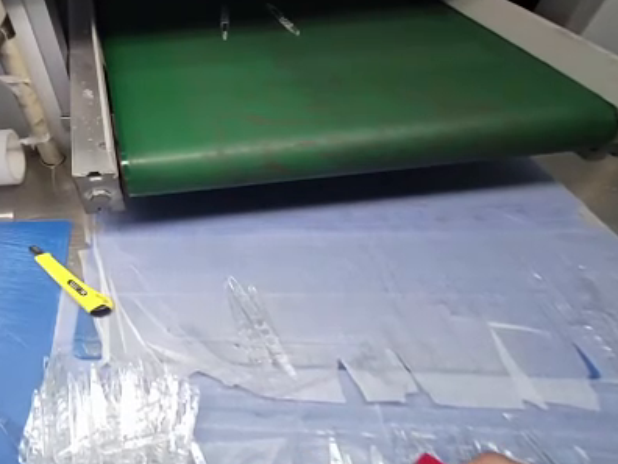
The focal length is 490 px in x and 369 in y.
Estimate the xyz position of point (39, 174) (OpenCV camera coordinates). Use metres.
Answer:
(-0.366, -0.096, 0.642)

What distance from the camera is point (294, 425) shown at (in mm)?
451

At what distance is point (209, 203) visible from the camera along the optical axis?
0.576m

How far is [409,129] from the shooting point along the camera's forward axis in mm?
510

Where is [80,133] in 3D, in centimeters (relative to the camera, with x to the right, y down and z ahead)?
(-20.5, -11.9, 43.5)

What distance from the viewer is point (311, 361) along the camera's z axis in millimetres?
483

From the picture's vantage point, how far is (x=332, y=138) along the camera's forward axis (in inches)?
19.21

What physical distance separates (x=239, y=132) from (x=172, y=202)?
6.06 inches

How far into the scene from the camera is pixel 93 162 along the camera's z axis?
1.360 feet

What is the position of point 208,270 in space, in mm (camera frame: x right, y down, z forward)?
(-95, 53, 520)

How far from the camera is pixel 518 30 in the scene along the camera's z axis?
588 mm

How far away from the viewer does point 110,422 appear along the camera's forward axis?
1.238 feet

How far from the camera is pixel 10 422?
39.4 centimetres

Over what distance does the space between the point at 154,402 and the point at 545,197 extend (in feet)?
1.607
